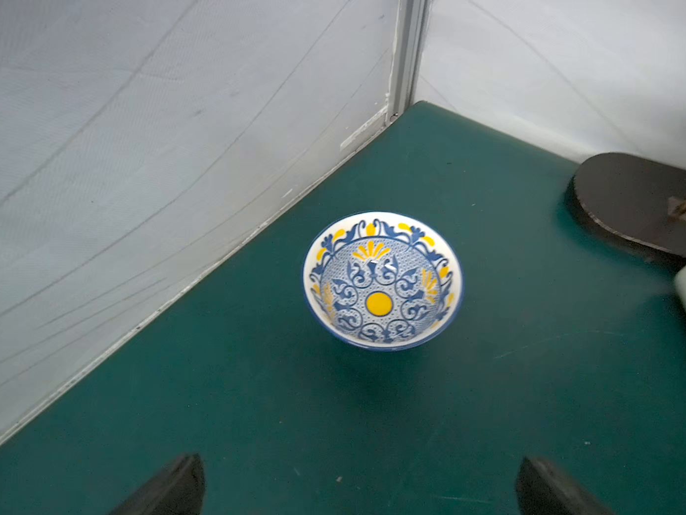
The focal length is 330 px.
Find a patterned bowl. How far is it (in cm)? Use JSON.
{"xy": [382, 280], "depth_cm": 29.8}
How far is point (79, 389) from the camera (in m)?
0.25
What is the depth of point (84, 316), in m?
0.26
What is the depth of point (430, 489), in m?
0.22
